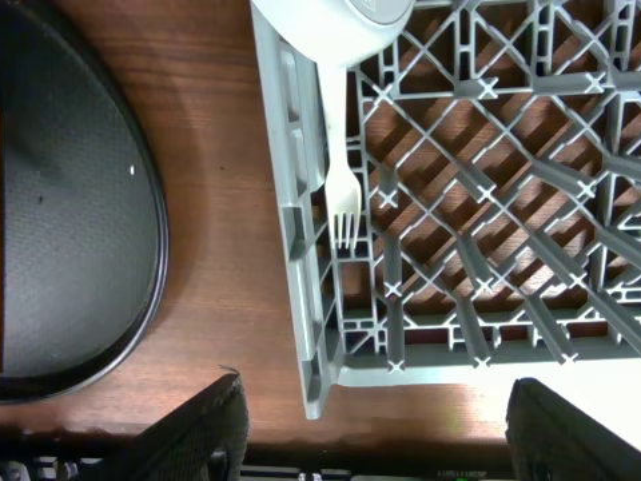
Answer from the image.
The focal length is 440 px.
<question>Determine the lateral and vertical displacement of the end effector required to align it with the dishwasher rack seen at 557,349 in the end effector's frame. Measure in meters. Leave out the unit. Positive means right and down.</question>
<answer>(0.111, 0.102)</answer>
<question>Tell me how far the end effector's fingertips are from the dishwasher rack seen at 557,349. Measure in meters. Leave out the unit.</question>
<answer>0.209</answer>
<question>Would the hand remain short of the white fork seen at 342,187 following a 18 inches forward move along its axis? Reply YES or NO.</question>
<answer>NO</answer>
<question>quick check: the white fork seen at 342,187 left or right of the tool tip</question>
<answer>left</answer>
